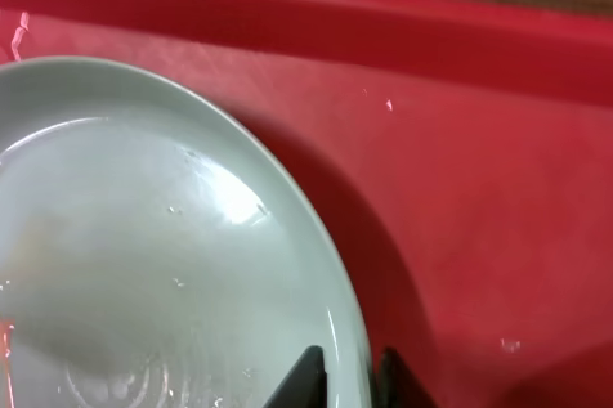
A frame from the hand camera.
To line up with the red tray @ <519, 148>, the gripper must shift right.
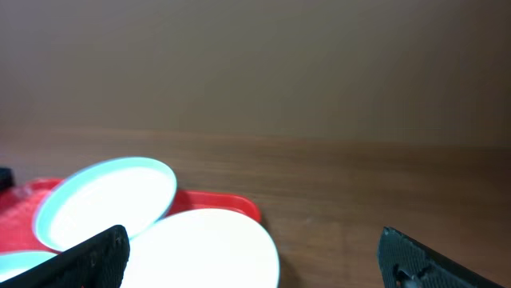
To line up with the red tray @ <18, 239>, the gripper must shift left.
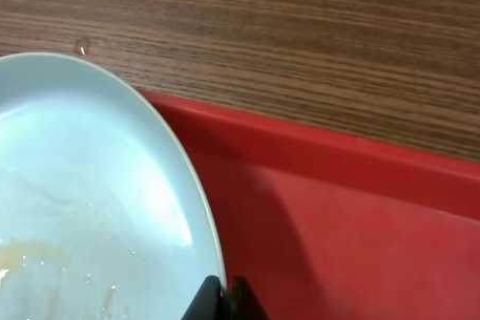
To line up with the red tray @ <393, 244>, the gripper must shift right.
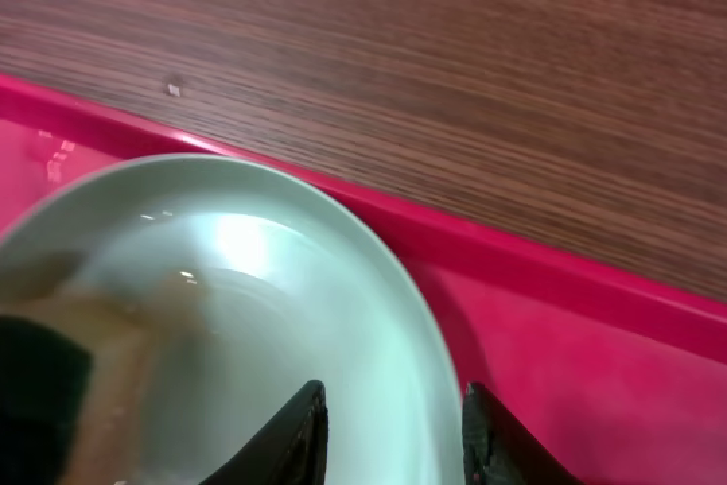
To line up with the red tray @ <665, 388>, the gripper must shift right.
